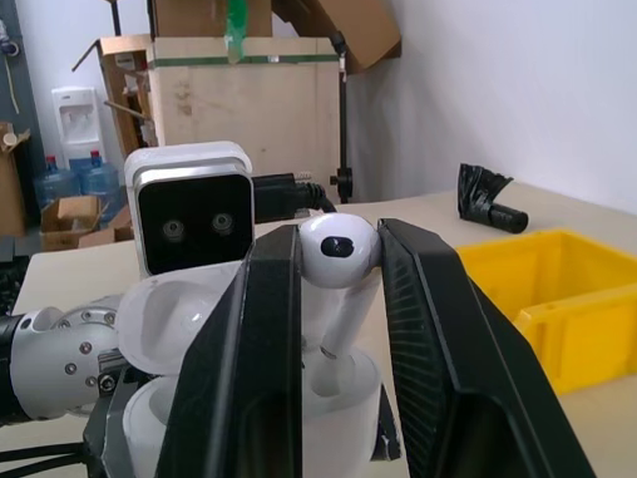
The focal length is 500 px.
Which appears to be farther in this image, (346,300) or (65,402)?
(65,402)

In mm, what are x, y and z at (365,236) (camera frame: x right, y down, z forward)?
(9, -1, 97)

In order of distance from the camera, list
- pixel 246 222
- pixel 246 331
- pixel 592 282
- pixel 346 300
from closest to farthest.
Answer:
pixel 246 331 → pixel 346 300 → pixel 246 222 → pixel 592 282

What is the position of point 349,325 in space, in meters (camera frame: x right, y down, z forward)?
(0.007, 0.019, 0.111)

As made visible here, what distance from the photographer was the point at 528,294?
18.09 inches

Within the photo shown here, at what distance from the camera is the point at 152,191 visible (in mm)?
179

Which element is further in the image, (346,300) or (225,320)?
(346,300)

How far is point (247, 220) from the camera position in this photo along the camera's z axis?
0.196 m

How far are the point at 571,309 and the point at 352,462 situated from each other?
263 mm

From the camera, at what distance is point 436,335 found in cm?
6.5

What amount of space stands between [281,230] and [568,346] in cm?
31.0

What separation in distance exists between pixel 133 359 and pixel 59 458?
20.5 cm

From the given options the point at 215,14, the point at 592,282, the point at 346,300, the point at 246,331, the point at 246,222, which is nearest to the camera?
the point at 246,331

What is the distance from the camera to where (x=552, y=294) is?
0.468 meters

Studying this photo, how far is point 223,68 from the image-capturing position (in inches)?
40.97

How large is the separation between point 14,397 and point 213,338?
0.751ft

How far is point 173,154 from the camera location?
18.6 cm

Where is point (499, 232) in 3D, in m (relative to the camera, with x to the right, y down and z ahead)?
(0.254, -0.009, 0.694)

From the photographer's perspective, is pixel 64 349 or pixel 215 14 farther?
pixel 215 14

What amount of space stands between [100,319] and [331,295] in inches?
6.95

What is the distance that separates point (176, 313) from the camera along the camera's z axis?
0.381 feet

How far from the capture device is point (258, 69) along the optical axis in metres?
1.076
